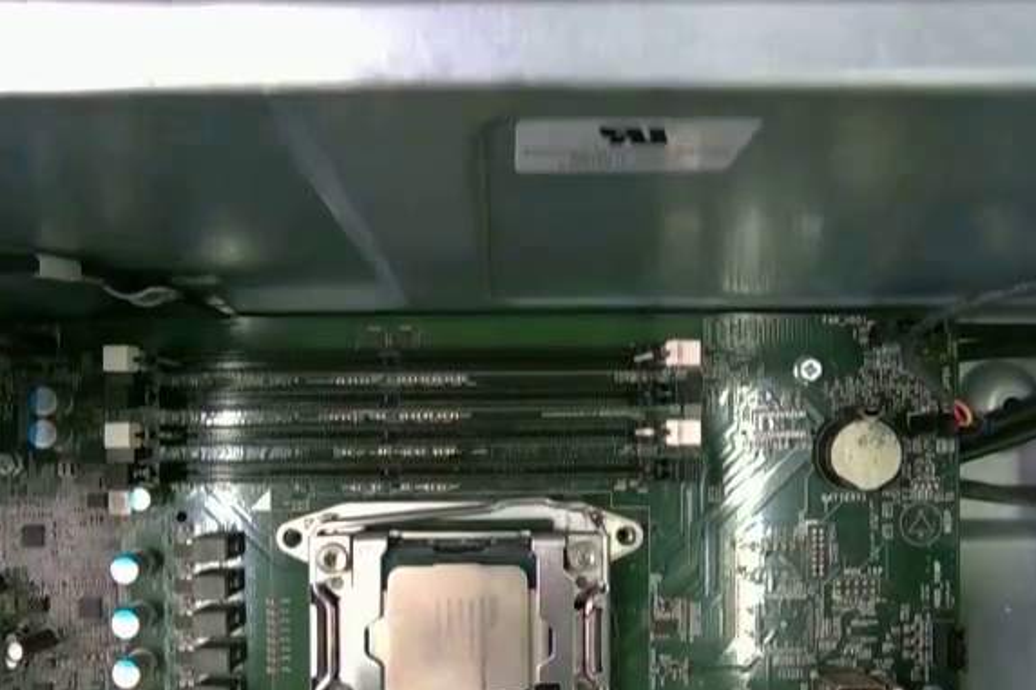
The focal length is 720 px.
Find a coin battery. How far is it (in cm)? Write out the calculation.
Pixel: (857, 455)
Edges: (817, 453), (902, 453)
Apparent size = 902 − 817 = 85 px
Physical size ≈ 2.3 cm
Distance from the camera = focal length × physical size ÷ apparent size = 720 × 2.3 ÷ 85 = 19.5 cm
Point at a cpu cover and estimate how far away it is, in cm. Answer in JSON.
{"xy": [332, 625], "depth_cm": 19.9}
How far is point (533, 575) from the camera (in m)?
0.197
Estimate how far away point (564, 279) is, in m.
0.172
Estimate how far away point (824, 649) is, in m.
0.204
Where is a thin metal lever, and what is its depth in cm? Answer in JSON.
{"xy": [457, 509], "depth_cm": 20.0}
